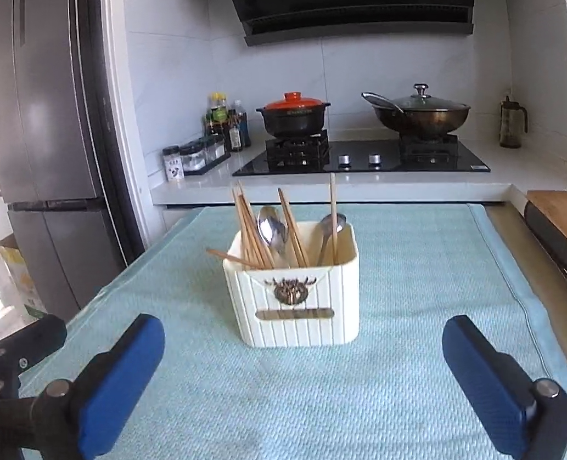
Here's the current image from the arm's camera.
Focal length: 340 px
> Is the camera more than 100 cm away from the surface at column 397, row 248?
nope
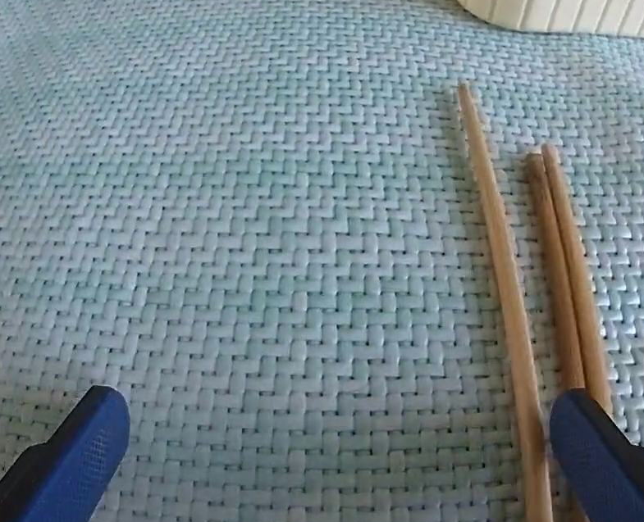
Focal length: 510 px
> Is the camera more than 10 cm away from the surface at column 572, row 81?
yep
